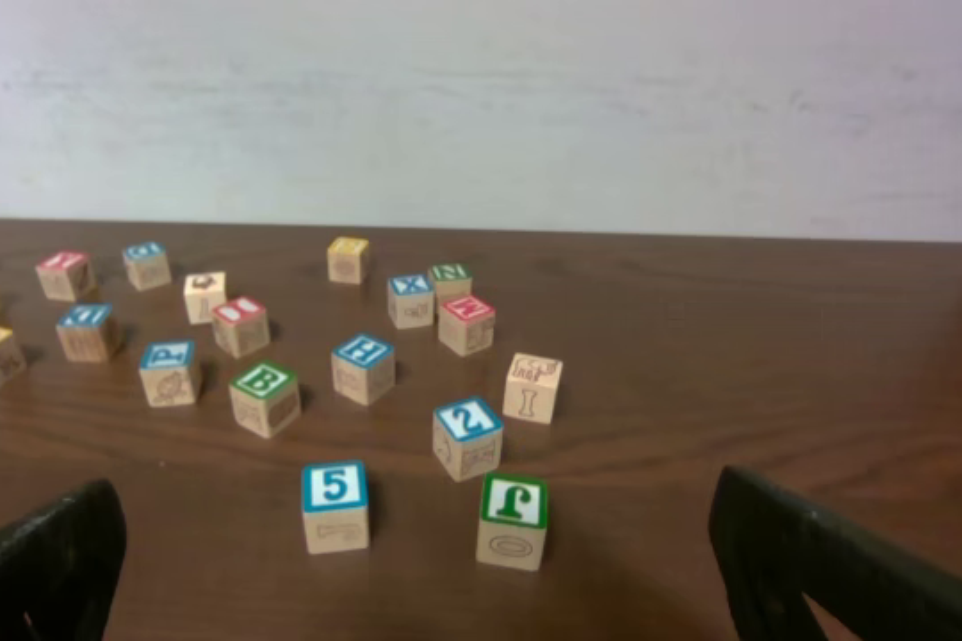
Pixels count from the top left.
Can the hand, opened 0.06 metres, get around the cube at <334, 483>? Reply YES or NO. YES.
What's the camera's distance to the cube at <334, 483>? 0.277 metres.
